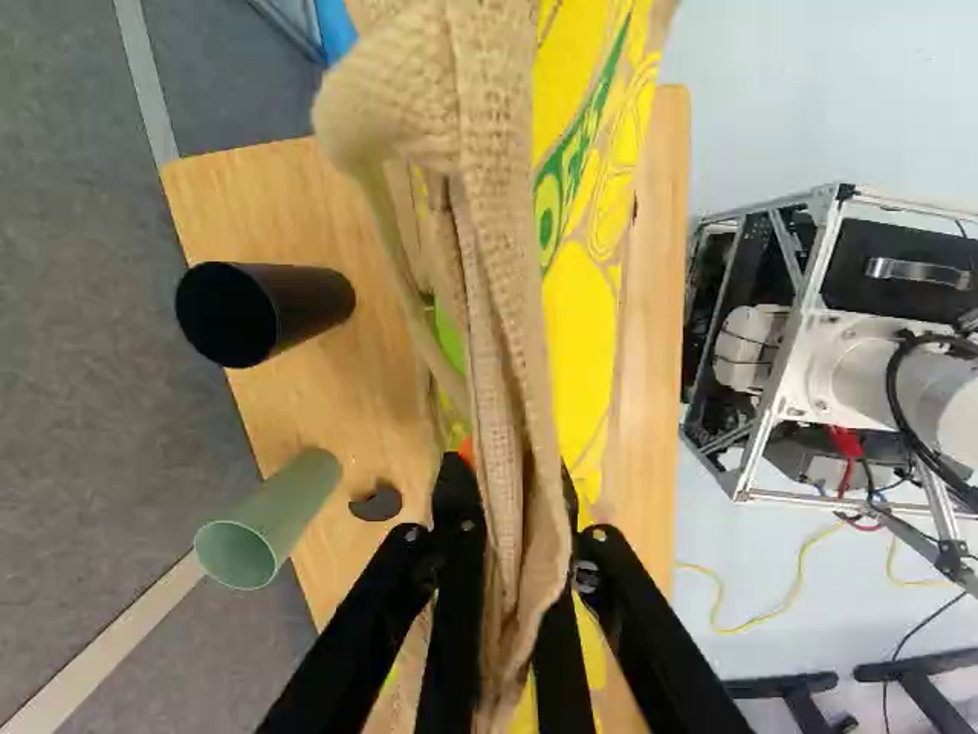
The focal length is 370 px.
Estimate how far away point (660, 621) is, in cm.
9.7
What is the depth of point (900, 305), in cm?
60.1
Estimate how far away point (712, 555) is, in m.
1.409
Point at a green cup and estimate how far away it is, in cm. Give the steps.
Position in the image: (263, 525)
Edges: (253, 492), (294, 547)
Apparent size = sqrt((294 - 253)^2 + (547 - 492)^2) = 69 px
Actual size: about 7.7 cm
Depth = focal length * actual size / apparent size = 370 * 7.7 / 69 = 41.3 cm
